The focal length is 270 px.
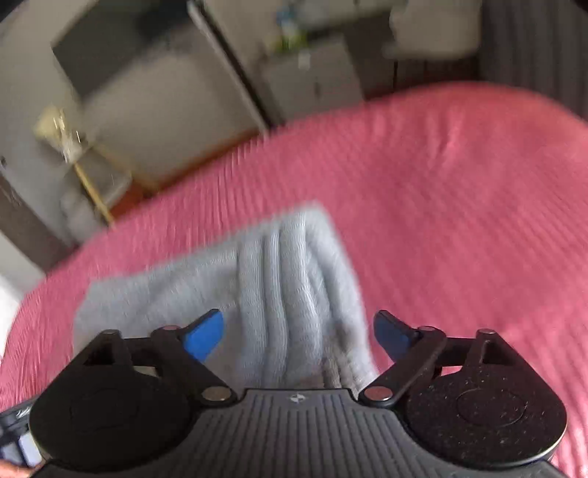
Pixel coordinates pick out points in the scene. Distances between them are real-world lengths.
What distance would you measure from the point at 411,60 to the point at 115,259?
4.872 feet

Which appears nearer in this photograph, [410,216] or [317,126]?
[410,216]

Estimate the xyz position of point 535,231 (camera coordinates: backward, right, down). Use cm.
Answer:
(-18.1, 21.1, -1.8)

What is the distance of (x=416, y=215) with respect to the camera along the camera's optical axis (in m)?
0.249

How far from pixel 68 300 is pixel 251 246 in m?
0.547

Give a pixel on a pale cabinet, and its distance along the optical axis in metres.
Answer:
(312, 77), 1.117 metres

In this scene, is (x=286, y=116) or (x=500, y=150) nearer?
(x=500, y=150)

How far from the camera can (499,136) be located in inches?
10.41

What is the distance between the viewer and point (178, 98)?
1.474m

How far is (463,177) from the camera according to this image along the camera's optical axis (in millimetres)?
251

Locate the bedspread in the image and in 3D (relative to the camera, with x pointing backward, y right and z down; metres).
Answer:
[459, 205], at (-0.234, 0.153, -0.044)

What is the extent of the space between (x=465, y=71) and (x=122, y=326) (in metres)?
1.784

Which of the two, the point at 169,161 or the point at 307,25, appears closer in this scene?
the point at 307,25

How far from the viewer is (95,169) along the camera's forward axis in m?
1.636

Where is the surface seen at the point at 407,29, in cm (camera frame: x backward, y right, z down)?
(-81.8, 44.7, -93.2)

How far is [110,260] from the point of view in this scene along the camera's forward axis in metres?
0.427

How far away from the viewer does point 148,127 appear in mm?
1564

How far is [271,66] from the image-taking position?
1058 millimetres

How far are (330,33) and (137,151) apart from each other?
151.4 centimetres
